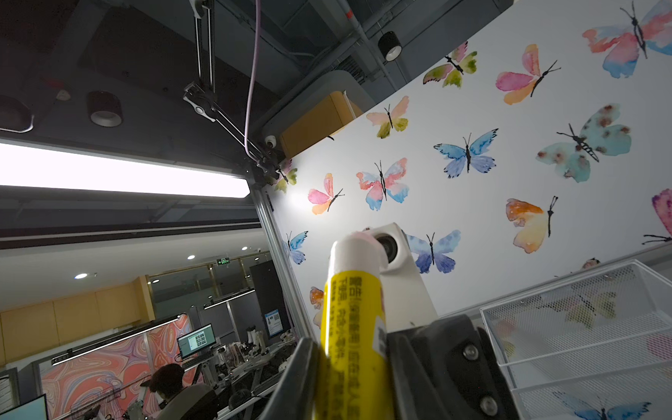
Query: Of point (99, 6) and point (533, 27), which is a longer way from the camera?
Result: Point (99, 6).
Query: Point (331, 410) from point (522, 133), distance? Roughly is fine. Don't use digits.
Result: Six hundred sixty-two millimetres.
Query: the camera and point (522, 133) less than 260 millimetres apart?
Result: Nope.
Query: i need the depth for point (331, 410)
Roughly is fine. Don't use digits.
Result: Sixty-four millimetres.
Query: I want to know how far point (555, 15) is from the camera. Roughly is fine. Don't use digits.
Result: Five hundred ten millimetres.
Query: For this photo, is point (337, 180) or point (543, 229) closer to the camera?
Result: Point (543, 229).
